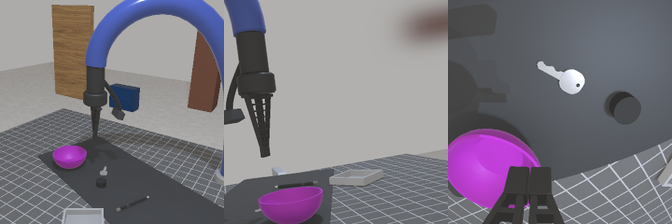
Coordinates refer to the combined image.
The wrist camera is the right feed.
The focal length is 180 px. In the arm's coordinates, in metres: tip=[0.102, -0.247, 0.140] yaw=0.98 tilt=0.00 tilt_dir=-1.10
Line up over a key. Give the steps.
Key: pixel (564, 77)
Spot straight below the gripper: (539, 100)
Gap right in the picture: about 0.024 m
Gap up in the picture: about 0.025 m
Picture right, in the arm's axes = (cos(yaw), sin(yaw)) = (cos(0.98), sin(0.98)) = (0.557, 0.830)
Picture up, in the arm's axes = (-sin(yaw), cos(yaw)) = (-0.830, 0.557)
Move = gap right * picture right + gap up * picture up = 0.024 * (0.557, 0.830) + 0.025 * (-0.830, 0.557) = (-0.007, 0.034) m
New position = tip + move = (0.102, -0.247) + (-0.007, 0.034) = (0.095, -0.213) m
Distance to move = sqrt((-0.007)^2 + 0.034^2) = 0.035 m
Lined up already (within 0.02 m)? 0.035 >= 0.02, so no
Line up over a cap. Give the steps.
Cap: pixel (625, 108)
Spot straight below the gripper: (539, 100)
Gap right in the picture: about 0.085 m
Gap up in the picture: about -0.002 m
Picture right, in the arm's axes = (cos(yaw), sin(yaw)) = (cos(0.98), sin(0.98)) = (0.557, 0.830)
Picture up, in the arm's axes = (-sin(yaw), cos(yaw)) = (-0.830, 0.557)
Move = gap right * picture right + gap up * picture up = 0.085 * (0.557, 0.830) + (-0.002) * (-0.830, 0.557) = (0.049, 0.069) m
New position = tip + move = (0.102, -0.247) + (0.049, 0.069) = (0.151, -0.178) m
Distance to move = sqrt(0.049^2 + 0.069^2) = 0.085 m
Lined up already (within 0.02 m)? 0.085 >= 0.02, so no
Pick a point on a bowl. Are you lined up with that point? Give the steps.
Bowl: pixel (484, 164)
Spot straight below the gripper: (539, 100)
Gap right in the picture: about -0.071 m
Gap up in the picture: about -0.084 m
Picture right, in the arm's axes = (cos(yaw), sin(yaw)) = (cos(0.98), sin(0.98)) = (0.557, 0.830)
Picture up, in the arm's axes = (-sin(yaw), cos(yaw)) = (-0.830, 0.557)
Move = gap right * picture right + gap up * picture up = -0.071 * (0.557, 0.830) + (-0.084) * (-0.830, 0.557) = (0.030, -0.106) m
New position = tip + move = (0.102, -0.247) + (0.030, -0.106) = (0.132, -0.353) m
Distance to move = sqrt(0.030^2 + (-0.106)^2) = 0.110 m
Lined up (within 0.02 m)? 0.110 >= 0.02, so no
